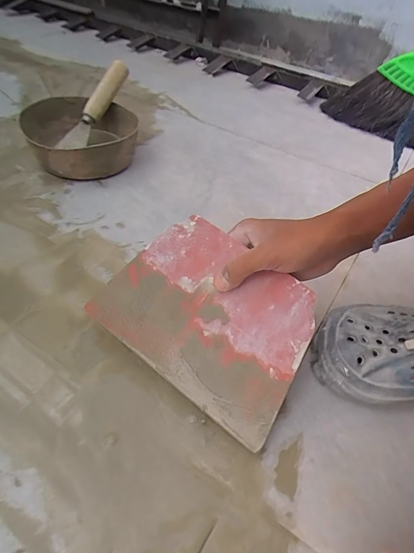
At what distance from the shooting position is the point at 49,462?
0.963 feet

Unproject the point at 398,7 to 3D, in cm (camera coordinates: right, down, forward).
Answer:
(52.8, -74.2, 97.3)

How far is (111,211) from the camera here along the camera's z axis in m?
0.53

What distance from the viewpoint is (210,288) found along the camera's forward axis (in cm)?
34.3

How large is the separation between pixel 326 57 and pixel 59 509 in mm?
1297

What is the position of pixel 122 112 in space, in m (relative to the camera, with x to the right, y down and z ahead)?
(-0.155, -0.300, 0.645)

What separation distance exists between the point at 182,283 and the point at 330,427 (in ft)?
0.65

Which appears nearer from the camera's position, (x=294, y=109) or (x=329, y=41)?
(x=294, y=109)

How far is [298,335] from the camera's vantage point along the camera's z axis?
31.7 centimetres

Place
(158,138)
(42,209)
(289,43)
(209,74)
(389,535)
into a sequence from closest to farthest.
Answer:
(389,535), (42,209), (158,138), (209,74), (289,43)

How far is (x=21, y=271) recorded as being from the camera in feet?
1.42

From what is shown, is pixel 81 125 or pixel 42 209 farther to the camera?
pixel 81 125

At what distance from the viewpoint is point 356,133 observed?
2.667ft

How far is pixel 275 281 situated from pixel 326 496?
0.608 feet

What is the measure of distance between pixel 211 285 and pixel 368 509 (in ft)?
0.75

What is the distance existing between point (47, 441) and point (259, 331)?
0.682ft

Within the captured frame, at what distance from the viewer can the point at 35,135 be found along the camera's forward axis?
1.952 ft

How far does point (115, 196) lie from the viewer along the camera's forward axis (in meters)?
0.56

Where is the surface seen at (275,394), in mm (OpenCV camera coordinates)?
(60, 103, 308)

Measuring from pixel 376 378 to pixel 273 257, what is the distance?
0.504 feet

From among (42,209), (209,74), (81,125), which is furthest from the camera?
(209,74)

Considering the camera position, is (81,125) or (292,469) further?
(81,125)

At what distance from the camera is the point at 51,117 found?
63.2cm
